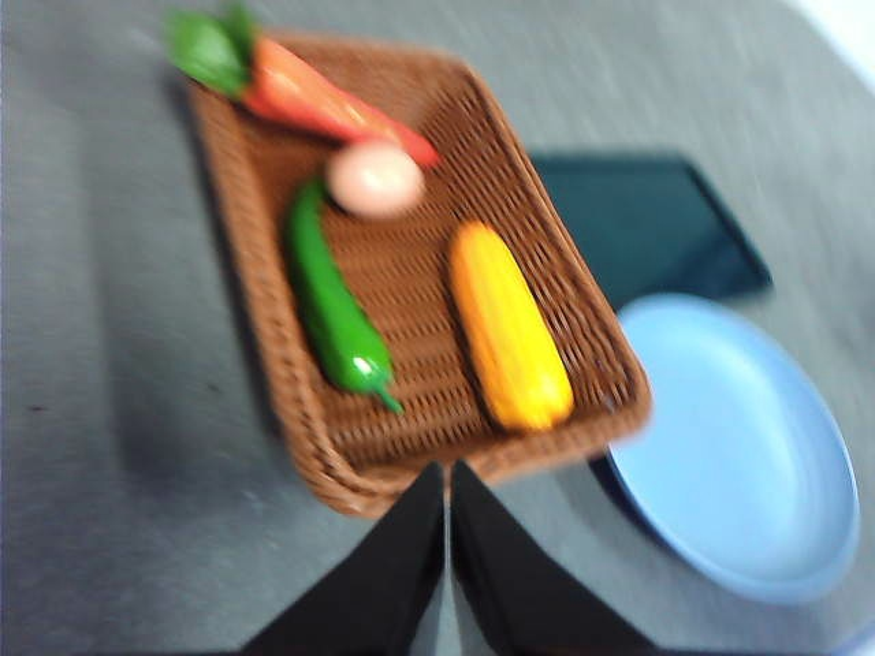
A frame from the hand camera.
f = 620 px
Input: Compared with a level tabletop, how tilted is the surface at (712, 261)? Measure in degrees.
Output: 1
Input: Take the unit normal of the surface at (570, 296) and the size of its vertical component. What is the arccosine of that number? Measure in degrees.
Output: 57
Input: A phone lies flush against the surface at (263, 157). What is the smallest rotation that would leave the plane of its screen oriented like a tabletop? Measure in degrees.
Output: 11
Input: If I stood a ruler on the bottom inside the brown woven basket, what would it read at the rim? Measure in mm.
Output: 56
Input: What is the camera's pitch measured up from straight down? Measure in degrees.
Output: 38
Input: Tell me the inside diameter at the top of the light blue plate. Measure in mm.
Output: 187
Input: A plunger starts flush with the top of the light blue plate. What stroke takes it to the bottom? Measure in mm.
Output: 19
